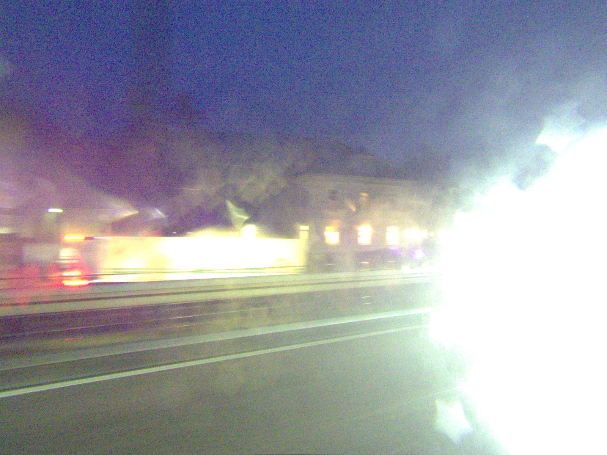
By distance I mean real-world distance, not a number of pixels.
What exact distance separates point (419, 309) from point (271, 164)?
20.0 meters

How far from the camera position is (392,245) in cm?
4639

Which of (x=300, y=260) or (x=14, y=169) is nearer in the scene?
(x=300, y=260)

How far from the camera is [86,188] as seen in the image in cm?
2628

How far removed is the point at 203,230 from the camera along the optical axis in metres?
25.6

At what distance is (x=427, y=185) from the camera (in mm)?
52021

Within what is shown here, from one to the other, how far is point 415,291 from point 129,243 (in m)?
21.4

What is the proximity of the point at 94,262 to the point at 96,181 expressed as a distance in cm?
505

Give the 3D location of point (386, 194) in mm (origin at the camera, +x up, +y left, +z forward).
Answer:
(3833, -10080, 45666)

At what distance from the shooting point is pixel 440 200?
173 feet

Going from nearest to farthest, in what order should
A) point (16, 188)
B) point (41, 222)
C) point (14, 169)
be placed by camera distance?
point (16, 188)
point (41, 222)
point (14, 169)

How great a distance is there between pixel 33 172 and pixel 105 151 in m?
39.5

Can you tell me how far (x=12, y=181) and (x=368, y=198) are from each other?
33818 mm

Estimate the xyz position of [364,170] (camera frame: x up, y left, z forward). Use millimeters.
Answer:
(6491, -7182, 43969)

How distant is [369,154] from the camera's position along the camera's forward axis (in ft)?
145

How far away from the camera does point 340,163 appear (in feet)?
143

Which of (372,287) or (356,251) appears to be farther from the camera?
(356,251)

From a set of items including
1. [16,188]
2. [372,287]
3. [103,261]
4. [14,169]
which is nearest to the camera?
[372,287]

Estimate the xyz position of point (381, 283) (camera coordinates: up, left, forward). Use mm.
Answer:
(-1049, -1535, 7341)

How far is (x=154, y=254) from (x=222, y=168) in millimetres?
16893

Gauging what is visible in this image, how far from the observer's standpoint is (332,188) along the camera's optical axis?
4259cm

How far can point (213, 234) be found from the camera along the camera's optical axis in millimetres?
25704

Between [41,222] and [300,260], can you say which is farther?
[41,222]
